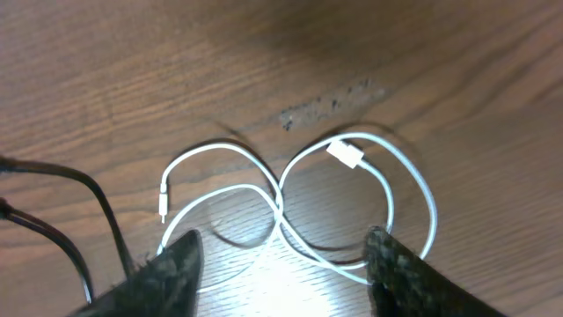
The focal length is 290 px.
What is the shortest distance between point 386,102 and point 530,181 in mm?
128

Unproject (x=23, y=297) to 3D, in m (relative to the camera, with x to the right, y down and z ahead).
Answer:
(-0.225, 0.123, 0.250)

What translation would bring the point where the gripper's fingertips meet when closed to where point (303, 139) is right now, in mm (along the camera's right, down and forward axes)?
(20, -49, 127)

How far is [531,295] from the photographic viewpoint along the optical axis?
9.00 inches

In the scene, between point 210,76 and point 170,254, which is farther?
point 210,76

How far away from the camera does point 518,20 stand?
0.671 ft

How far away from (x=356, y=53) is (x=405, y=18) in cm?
4.3

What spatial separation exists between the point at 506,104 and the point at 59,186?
1.181 feet

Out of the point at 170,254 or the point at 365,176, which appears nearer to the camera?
the point at 170,254

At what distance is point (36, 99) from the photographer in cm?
22.8

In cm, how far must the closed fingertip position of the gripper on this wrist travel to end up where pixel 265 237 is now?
14.2

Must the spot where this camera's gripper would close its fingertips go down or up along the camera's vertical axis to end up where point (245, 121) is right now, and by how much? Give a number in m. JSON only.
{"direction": "up", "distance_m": 0.063}

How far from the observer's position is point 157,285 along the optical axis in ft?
0.23

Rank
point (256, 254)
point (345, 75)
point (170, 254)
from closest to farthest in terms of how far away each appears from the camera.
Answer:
point (170, 254) < point (345, 75) < point (256, 254)

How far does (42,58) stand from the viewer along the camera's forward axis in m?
0.22

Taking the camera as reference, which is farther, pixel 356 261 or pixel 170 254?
pixel 356 261

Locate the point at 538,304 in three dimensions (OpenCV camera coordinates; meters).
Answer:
(0.210, 0.119, 0.229)

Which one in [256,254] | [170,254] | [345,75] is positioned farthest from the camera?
[256,254]

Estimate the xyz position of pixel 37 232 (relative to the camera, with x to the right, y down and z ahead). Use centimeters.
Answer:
(-20.7, 6.4, 24.2)

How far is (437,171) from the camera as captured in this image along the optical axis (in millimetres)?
220

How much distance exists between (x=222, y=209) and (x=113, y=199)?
0.09 m

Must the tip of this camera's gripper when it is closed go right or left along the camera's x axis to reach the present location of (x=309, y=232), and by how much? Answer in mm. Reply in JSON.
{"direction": "right", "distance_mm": 25}

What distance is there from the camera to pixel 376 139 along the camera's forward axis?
0.22m

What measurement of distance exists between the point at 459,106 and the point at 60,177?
32.3 centimetres

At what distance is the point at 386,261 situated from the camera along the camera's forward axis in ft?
0.28

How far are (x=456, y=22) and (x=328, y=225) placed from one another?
179 mm

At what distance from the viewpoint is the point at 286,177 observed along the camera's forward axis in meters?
0.23
